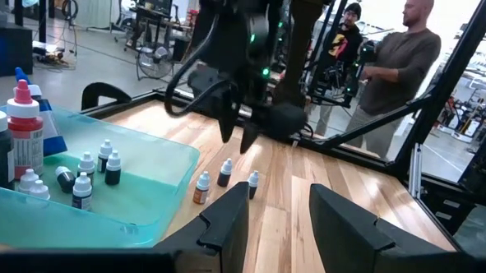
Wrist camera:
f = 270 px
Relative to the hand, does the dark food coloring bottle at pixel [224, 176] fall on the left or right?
left

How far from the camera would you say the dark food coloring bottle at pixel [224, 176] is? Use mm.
~435 millimetres

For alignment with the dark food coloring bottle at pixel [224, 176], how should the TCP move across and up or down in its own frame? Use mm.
left 70 millimetres, down 132 millimetres

